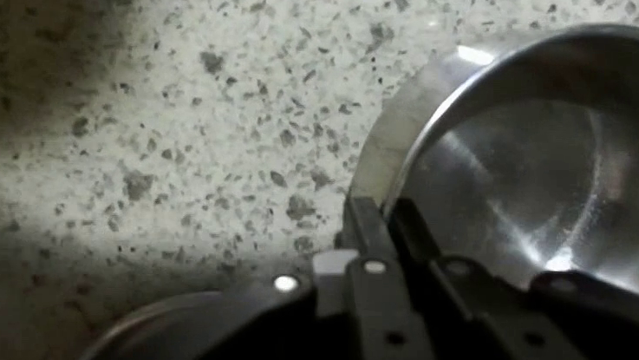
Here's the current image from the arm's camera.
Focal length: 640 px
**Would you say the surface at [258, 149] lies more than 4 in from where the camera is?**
Yes

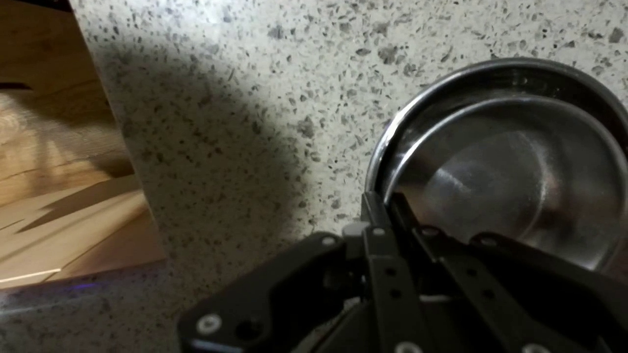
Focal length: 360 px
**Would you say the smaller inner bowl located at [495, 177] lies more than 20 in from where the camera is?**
No

